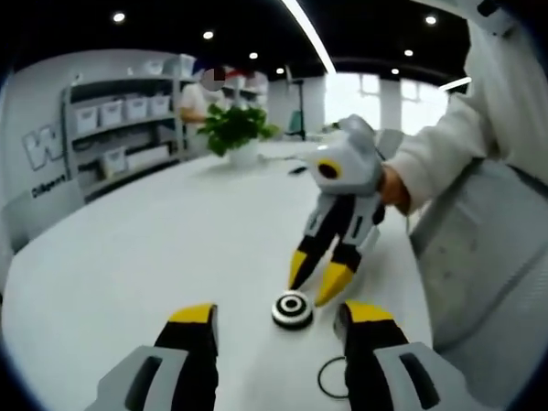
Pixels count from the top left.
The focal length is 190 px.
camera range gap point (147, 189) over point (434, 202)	42.0 cm
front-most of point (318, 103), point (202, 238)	Point (202, 238)
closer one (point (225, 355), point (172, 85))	Point (225, 355)
